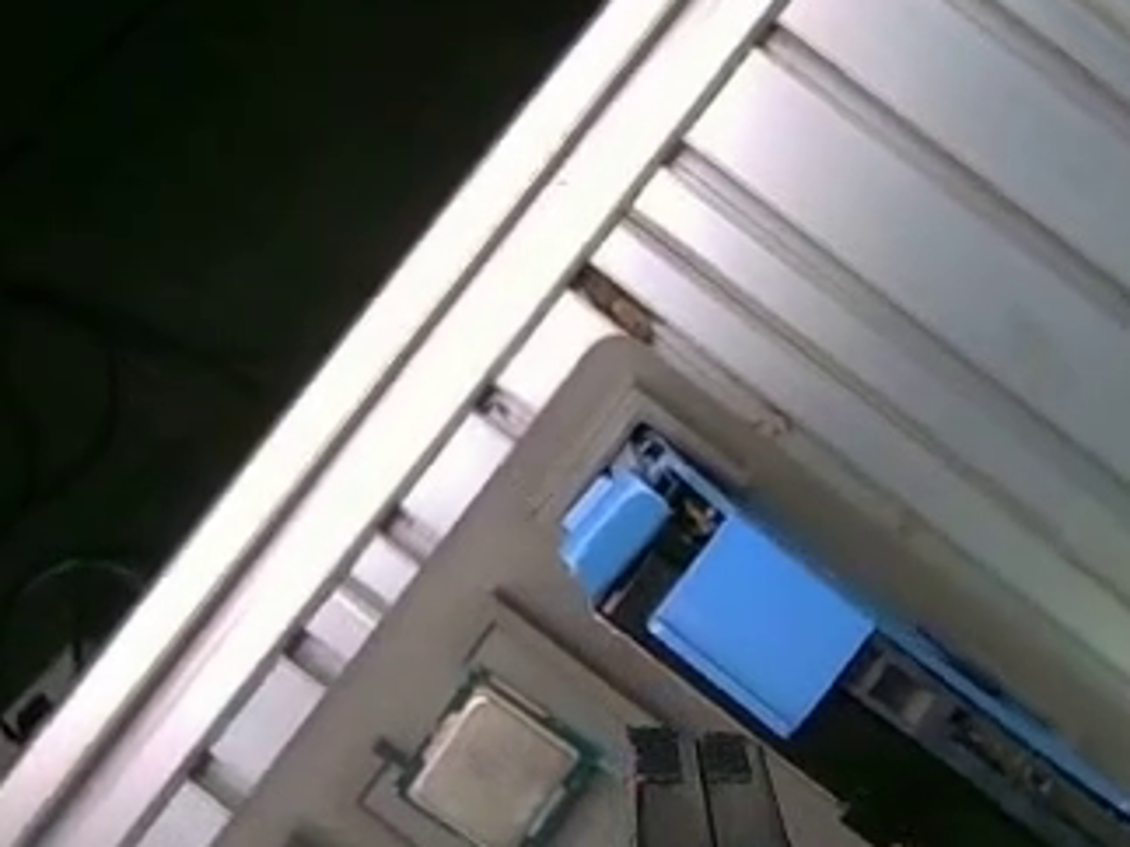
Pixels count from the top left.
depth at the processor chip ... 33.3cm.
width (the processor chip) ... 3.5cm.
